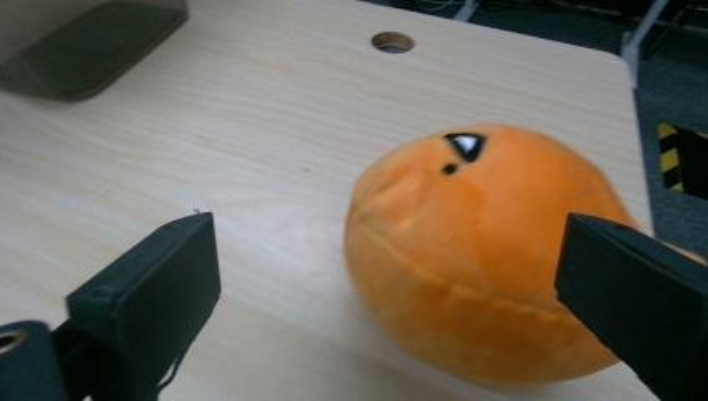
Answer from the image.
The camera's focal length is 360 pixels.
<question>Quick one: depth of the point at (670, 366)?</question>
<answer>59 mm.</answer>
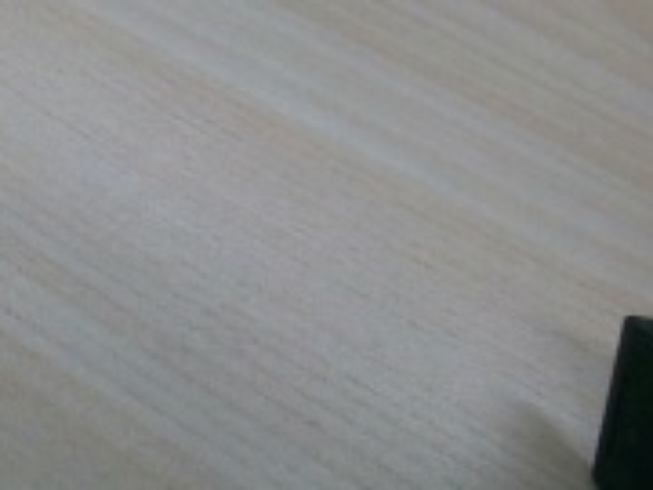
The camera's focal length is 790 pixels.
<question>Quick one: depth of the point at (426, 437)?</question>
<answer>105 mm.</answer>
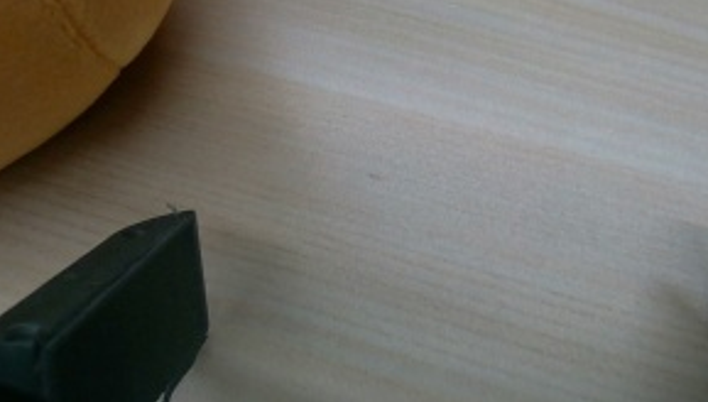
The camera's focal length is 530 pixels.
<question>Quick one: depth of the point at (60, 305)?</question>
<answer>62 mm.</answer>
